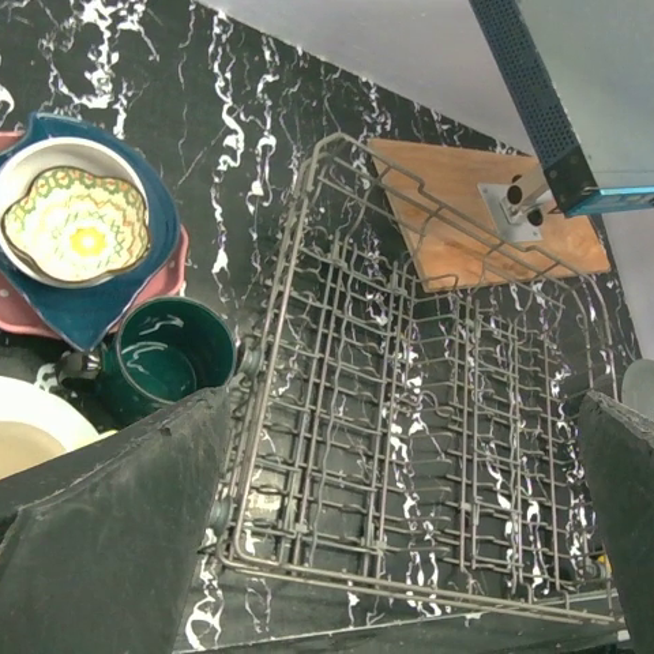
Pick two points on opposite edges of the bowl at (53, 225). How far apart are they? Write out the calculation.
Real size ~ 11.0 cm
Edge pixels: (68, 138), (68, 286)
Size in pixels = 286 - 138 = 148 px
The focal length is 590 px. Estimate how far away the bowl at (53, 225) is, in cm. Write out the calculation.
Depth = focal length * real size / size in pixels = 590 * 11.0 / 148 = 43.9 cm
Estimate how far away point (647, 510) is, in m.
0.11
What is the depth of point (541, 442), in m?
0.76
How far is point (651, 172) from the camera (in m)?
0.54
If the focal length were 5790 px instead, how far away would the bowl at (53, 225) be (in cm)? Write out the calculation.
Depth = focal length * real size / size in pixels = 5790 * 11.0 / 148 = 430.3 cm
